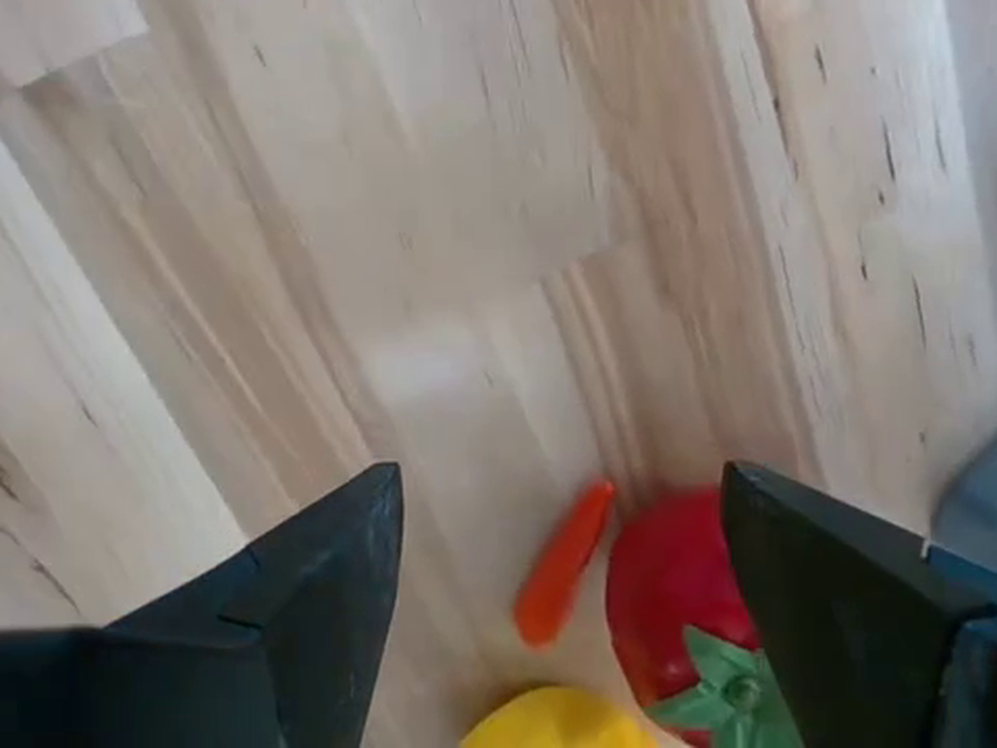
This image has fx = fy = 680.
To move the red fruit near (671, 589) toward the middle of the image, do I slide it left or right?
Left.
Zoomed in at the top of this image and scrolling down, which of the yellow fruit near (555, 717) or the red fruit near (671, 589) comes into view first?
The red fruit.
